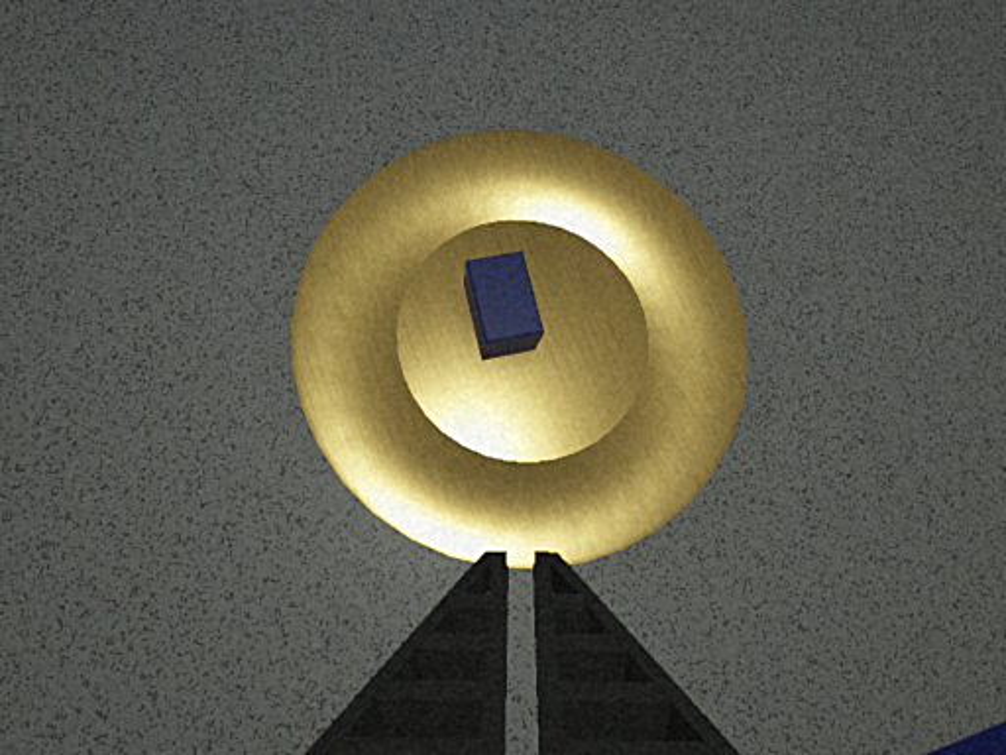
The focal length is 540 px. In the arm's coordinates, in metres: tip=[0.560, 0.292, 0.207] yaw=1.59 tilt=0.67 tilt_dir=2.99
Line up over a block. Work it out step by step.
Block: at (502, 305)
Going straight down, the gripper lands at: (479, 534)
Error right in the image ≈ 0.008 m
Error up in the image ≈ 0.104 m
Image right, in the arm's axes = (cos(yaw), sin(yaw)) = (cos(1.59), sin(1.59)) = (-0.019, 1.000)
Image up, in the arm's axes = (-sin(yaw), cos(yaw)) = (-1.000, -0.019)
Move = error right × image right + error up × image up = 0.008 × (-0.019, 1.000) + 0.104 × (-1.000, -0.019) = (-0.104, 0.006) m
Goal = tip + move = (0.560, 0.292) + (-0.104, 0.006) = (0.456, 0.298) m
Length of the move = √((-0.104)² + 0.006²) = 0.104 m
Lined up already (within 0.02 m)? 0.104 ≥ 0.02, so no
